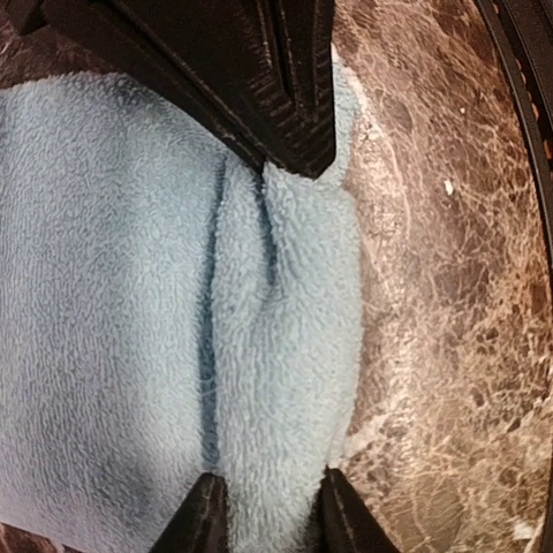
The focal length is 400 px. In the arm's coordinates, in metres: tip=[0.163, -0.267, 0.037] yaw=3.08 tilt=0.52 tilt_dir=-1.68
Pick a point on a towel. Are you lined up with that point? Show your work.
Towel: at (131, 308)
Spot straight below the gripper: (271, 487)
Offset right in the picture ≈ -0.038 m
Offset up in the picture ≈ 0.048 m
Picture right, in the arm's axes = (cos(yaw), sin(yaw)) = (cos(3.08), sin(3.08)) = (-0.998, 0.062)
Picture up, in the arm's axes = (-sin(yaw), cos(yaw)) = (-0.062, -0.998)
Move = offset right · picture right + offset up · picture up = -0.038 · (-0.998, 0.062) + 0.048 · (-0.062, -0.998) = (0.035, -0.050) m
Target = tip + move = (0.163, -0.267) + (0.035, -0.050) = (0.198, -0.317) m
Distance to move = √(0.035² + (-0.050)²) = 0.061 m
Lined up (within 0.02 m)? 0.061 ≥ 0.02, so no
